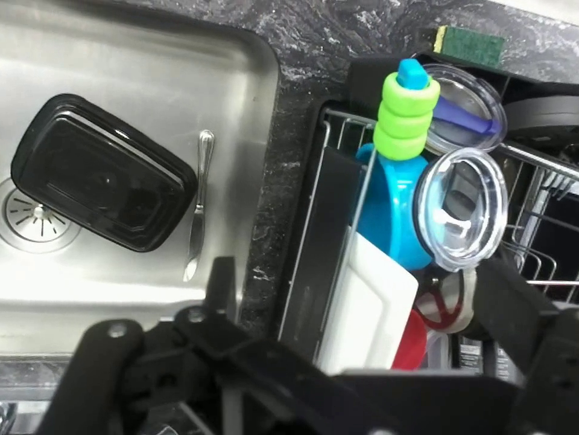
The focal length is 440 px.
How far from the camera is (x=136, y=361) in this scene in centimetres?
10.0

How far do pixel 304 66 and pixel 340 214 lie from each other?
0.188 meters

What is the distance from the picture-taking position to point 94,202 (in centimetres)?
57.9

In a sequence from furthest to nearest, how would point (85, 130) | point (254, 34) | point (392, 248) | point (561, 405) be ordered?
point (85, 130), point (254, 34), point (392, 248), point (561, 405)

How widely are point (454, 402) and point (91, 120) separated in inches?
21.93

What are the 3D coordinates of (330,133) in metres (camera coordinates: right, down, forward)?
(0.041, -0.084, 0.449)

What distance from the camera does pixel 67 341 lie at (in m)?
0.623

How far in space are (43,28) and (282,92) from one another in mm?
296

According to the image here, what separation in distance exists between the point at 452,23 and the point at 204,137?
339 mm

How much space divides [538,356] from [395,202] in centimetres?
24.2

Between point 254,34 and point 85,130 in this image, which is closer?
point 254,34

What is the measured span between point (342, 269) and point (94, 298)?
439 millimetres

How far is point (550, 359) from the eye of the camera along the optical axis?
0.093 metres

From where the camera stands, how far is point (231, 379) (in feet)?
0.306

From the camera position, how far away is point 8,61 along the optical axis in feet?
1.695

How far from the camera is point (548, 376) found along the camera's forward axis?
8.7cm

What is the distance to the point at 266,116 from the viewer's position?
0.523m

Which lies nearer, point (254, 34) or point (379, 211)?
point (379, 211)

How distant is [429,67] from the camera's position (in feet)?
1.213

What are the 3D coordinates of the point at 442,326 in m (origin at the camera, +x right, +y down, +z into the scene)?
(0.134, 0.096, 0.393)

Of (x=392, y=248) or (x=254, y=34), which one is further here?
(x=254, y=34)

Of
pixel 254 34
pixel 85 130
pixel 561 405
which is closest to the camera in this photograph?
pixel 561 405

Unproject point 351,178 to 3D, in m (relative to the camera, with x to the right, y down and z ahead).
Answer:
(0.052, -0.033, 0.379)
